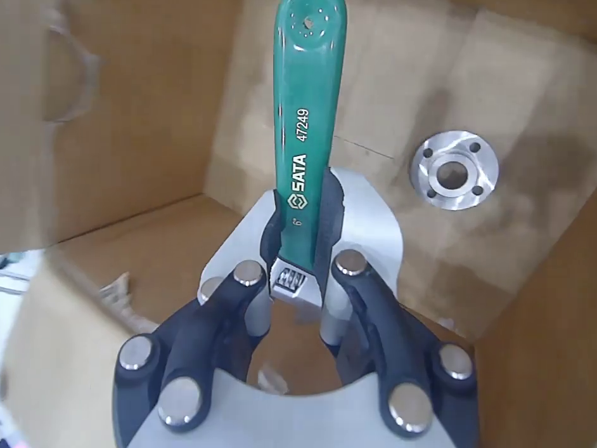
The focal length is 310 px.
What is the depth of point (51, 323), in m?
0.186
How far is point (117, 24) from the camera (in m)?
0.176
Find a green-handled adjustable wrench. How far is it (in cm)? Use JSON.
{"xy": [308, 81], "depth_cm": 10.2}
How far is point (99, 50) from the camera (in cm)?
17.5
